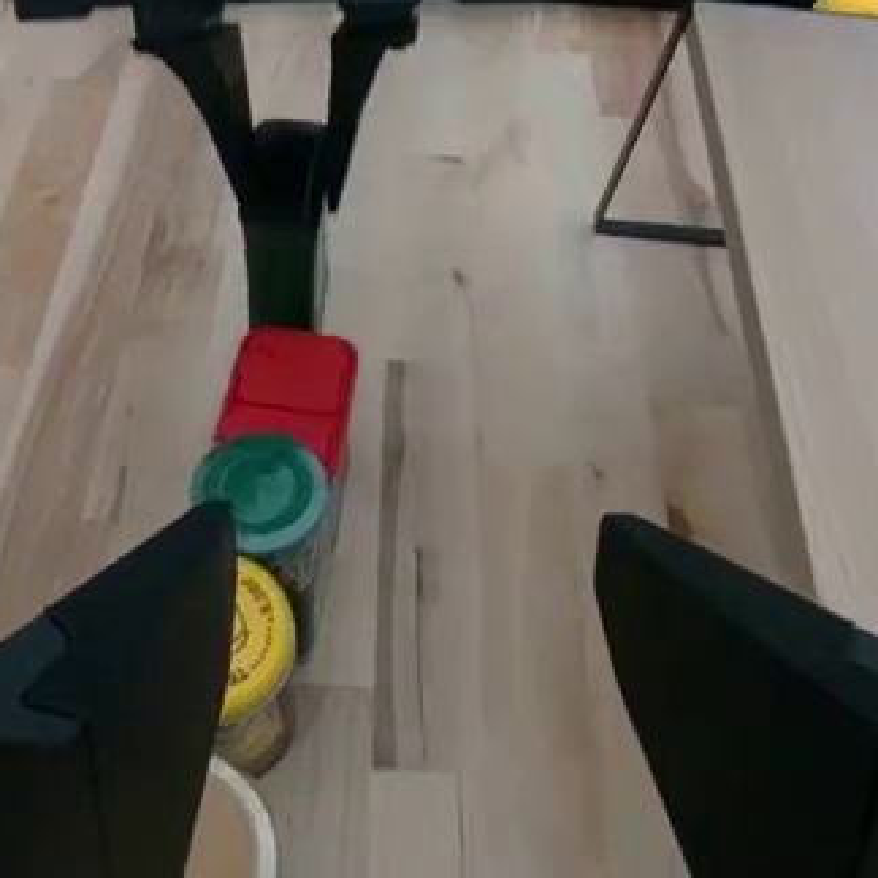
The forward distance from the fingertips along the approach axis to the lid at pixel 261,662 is 113 mm.
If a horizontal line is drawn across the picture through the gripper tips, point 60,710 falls below it.
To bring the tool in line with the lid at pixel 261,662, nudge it left.
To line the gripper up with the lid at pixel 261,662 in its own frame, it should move 33 mm to the left and 104 mm down.
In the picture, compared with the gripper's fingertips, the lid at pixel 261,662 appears lower.
